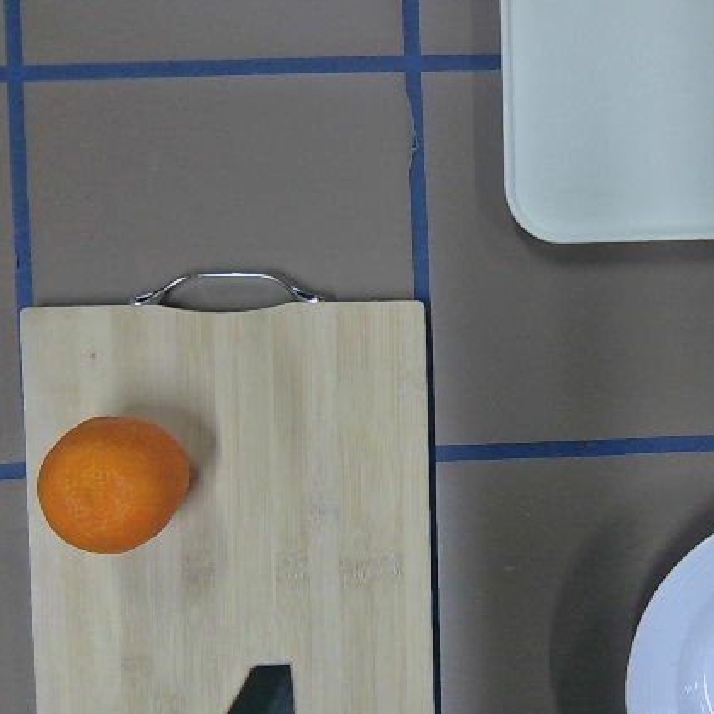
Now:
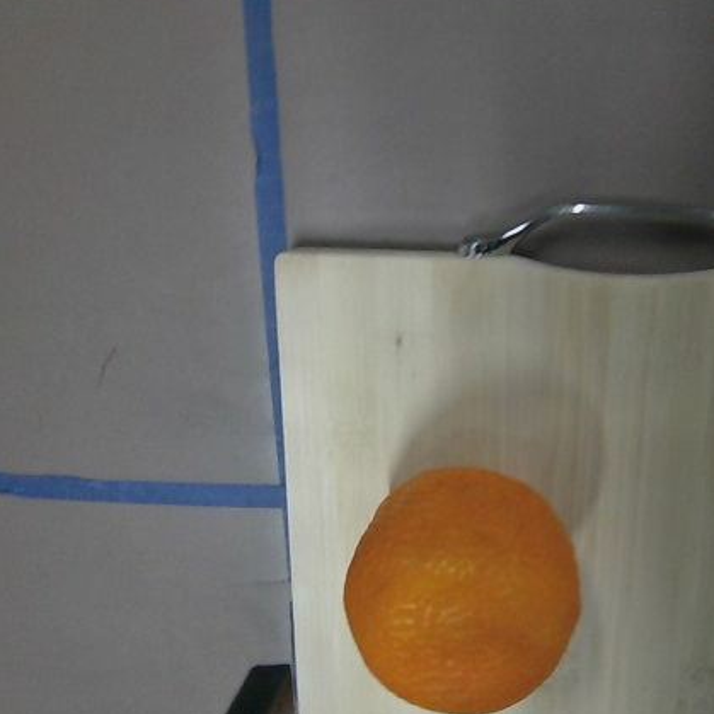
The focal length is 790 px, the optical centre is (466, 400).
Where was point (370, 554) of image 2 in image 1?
[48, 450]
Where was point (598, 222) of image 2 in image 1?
[208, 286]
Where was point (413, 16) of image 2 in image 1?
[102, 184]
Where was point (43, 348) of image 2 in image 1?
out of view
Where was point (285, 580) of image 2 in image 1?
[27, 524]
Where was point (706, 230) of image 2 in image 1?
[266, 288]
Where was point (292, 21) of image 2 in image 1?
[37, 188]
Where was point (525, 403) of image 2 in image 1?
[168, 388]
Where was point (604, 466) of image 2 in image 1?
[217, 423]
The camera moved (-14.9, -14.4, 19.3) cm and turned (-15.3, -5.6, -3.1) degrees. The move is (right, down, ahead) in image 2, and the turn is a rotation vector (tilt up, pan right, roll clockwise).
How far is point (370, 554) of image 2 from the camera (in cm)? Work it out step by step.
In image 1: (48, 450)
Lens distortion: small
With the camera's turn undone = (48, 450) rotated by (15.3, 5.6, 3.1) degrees = (138, 219)
Parallax in y = 219 - 554 = -335 px
Pixels from centre = 219 - 400 = -181 px
Depth = (focal length · move down - pixels from centre · move ahead) / parallax = (790 · (-14.4) - (-181) · 19.3) / (-335) = (-11376 - (-3493.3)) / (-335) = -7882.7 / (-335) = 23.5 cm
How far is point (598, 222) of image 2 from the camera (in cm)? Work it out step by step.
In image 1: (208, 286)
Lens distortion: small
With the camera's turn undone = (208, 286) rotated by (15.3, 5.6, 3.1) degrees = (287, 50)
Parallax in x = 287 - 598 = -311 px
Pixels from centre = 287 - 466 = -179 px
Depth = (focal length · move right - pixels from centre · move ahead) / parallax = (790 · (-14.9) - (-179) · 19.3) / (-311) = (-11771 - (-3454.7)) / (-311) = -8316.3 / (-311) = 26.7 cm
